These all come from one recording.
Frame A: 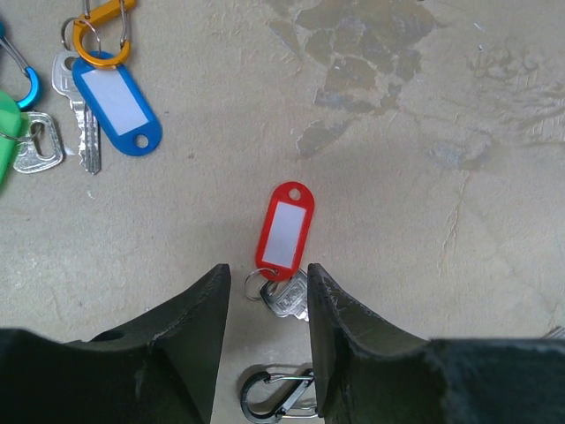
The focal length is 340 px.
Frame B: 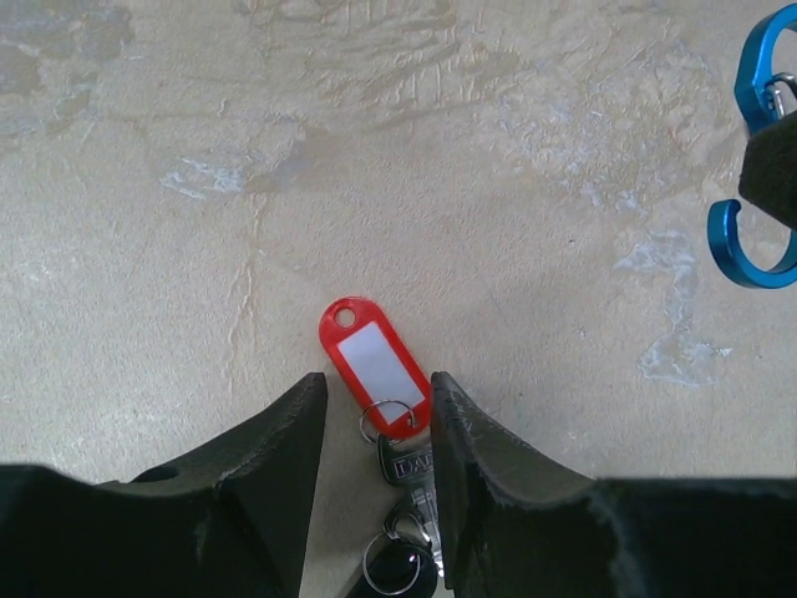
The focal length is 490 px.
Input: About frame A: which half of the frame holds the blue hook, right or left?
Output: left
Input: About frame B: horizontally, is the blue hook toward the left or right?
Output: right
